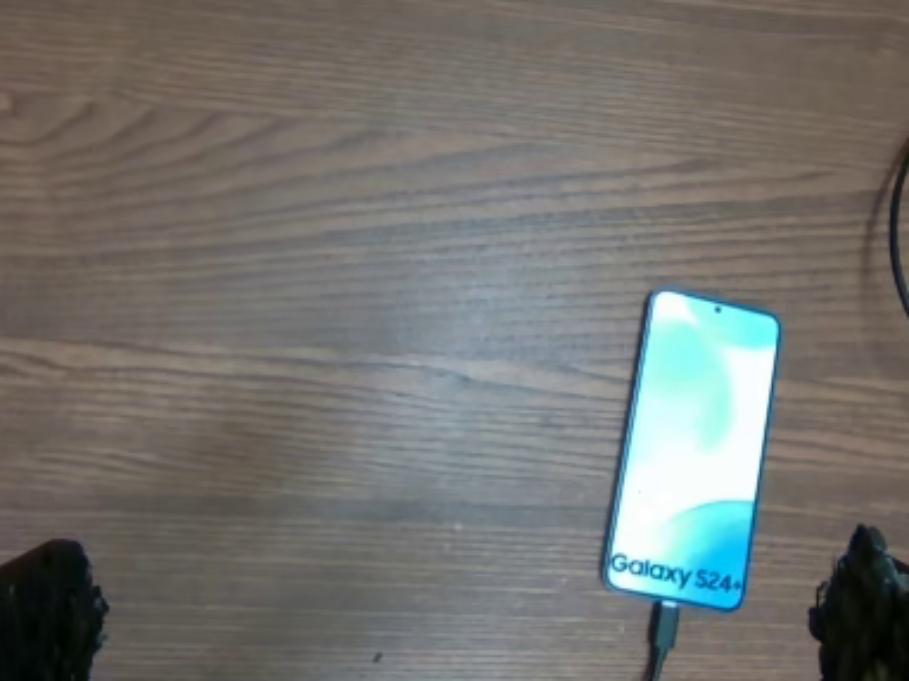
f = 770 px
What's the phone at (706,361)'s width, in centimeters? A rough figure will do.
Approximately 7 cm.
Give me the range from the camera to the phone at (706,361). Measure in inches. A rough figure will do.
Approximately 16 in.
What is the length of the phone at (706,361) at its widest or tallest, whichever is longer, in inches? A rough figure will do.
I'd say 6 in.
